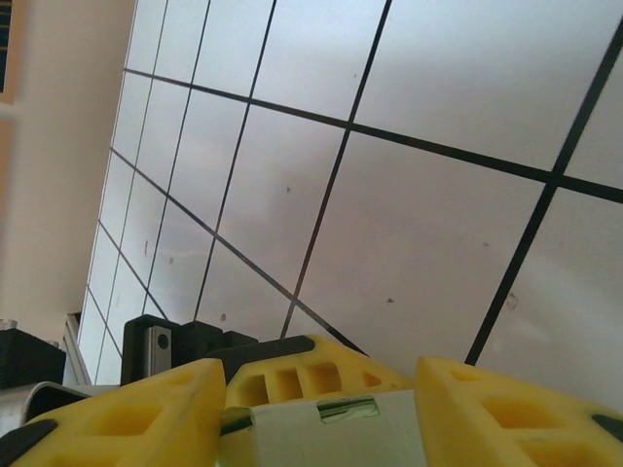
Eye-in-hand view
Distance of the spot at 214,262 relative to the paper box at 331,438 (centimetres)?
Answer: The segment joining the paper box at 331,438 and the spot at 214,262 has a length of 21.7 centimetres.
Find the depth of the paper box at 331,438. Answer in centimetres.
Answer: Seen from the camera, the paper box at 331,438 lies at a depth of 8.7 centimetres.
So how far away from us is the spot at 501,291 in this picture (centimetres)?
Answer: Measured from the camera, the spot at 501,291 is 13.9 centimetres away.
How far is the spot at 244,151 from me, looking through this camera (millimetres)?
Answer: The spot at 244,151 lies at roughly 267 millimetres from the camera.
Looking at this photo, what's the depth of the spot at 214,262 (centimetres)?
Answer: Relative to the camera, the spot at 214,262 sits at a depth of 28.8 centimetres.
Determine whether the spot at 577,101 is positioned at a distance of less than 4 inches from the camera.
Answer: Nope
